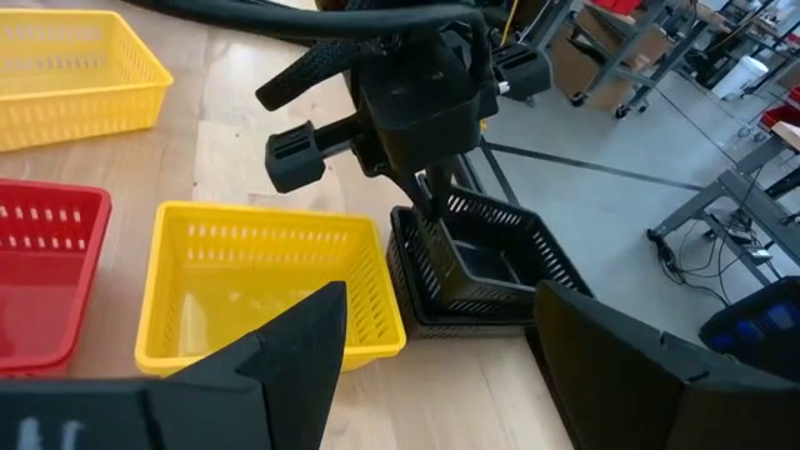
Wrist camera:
You point straight at the yellow basket at (84, 79) after moving 31 cm to the left and 5 cm up.
Relative to the camera, the yellow basket at (84, 79) sits at a depth of 38 cm.
Measured sideways from the fingers, the position of the red basket at (54, 214) is 22 cm to the left.
Looking through the camera, the black basket at (490, 241) is about 41 cm away.
Taken left-right from the claw, the black basket at (490, 241) is located 8 cm to the right.
The approach depth from the fingertips to the red basket at (54, 214) is about 14 cm.
